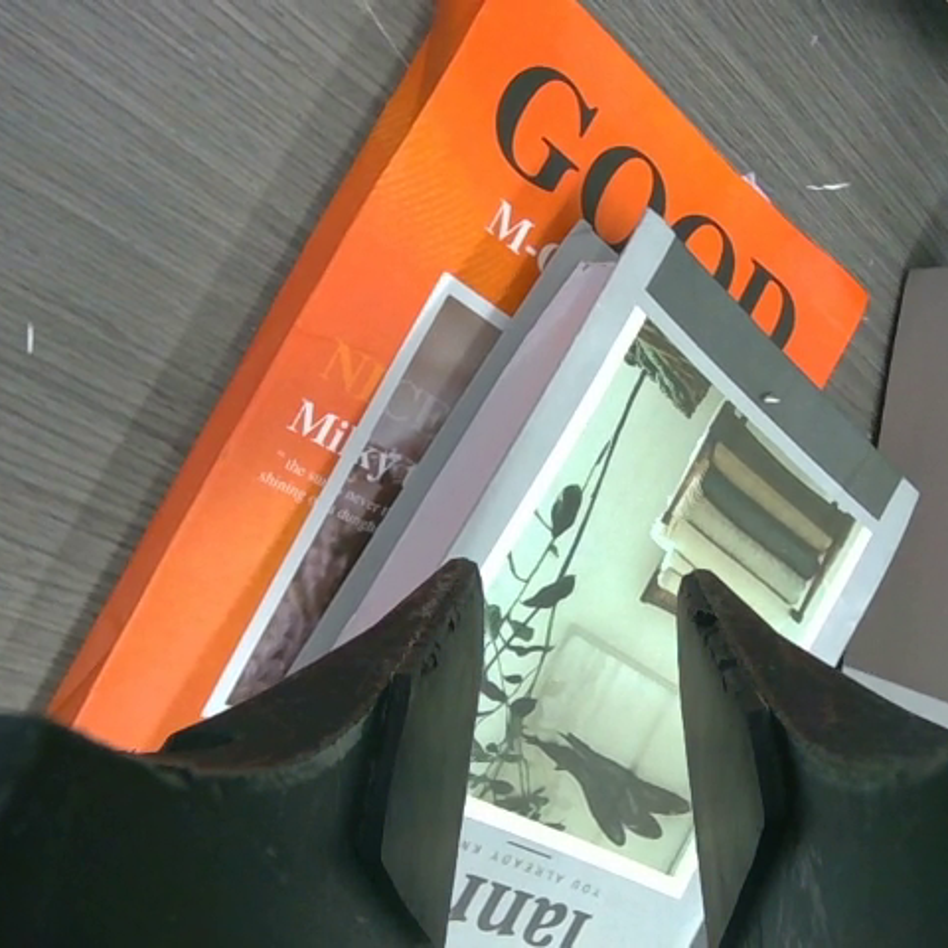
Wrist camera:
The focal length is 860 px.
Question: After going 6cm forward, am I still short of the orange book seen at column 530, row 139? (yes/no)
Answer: yes

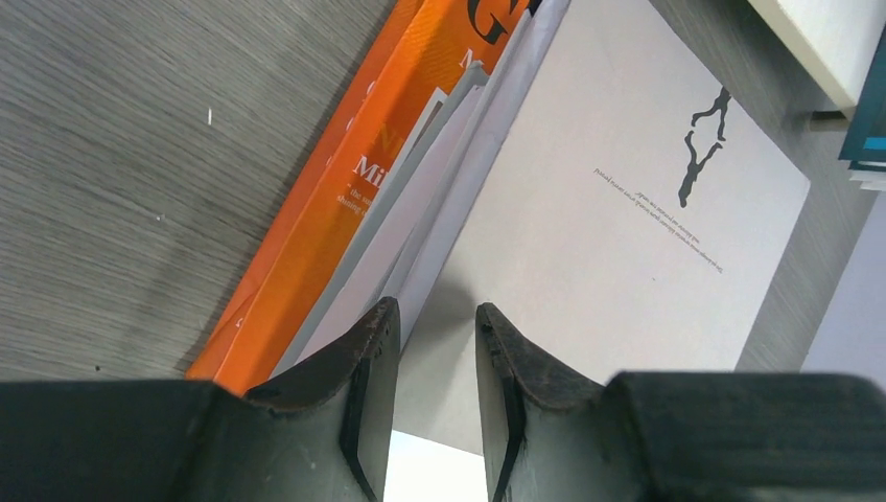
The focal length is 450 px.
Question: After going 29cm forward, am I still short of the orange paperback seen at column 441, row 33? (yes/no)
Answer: no

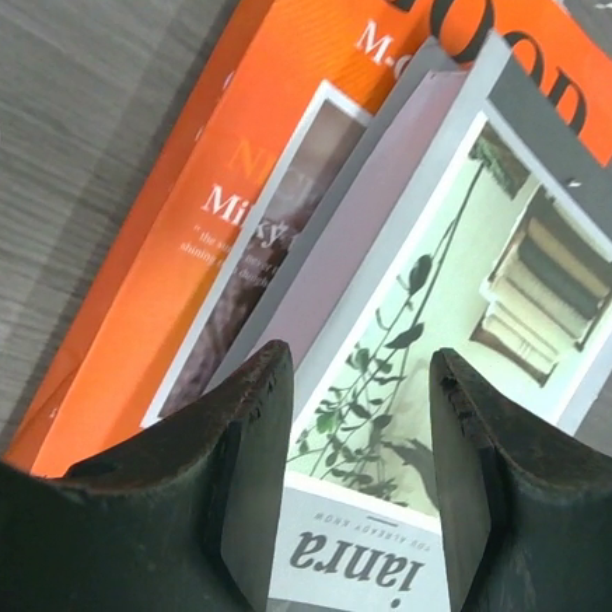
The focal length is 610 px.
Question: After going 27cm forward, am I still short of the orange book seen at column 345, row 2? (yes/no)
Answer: no

